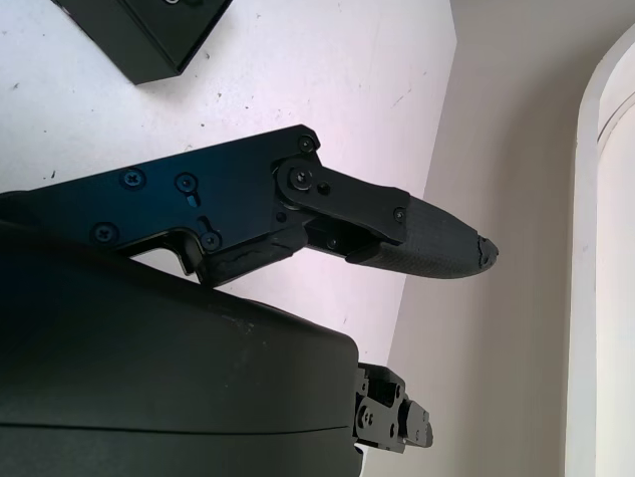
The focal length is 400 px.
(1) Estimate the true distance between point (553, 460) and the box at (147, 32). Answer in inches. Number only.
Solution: 32.2
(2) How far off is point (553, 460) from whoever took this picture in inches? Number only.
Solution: 25.7
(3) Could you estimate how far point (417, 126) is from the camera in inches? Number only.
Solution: 29.4
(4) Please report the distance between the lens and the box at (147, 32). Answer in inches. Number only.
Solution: 7.7
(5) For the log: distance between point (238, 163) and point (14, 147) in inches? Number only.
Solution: 6.4
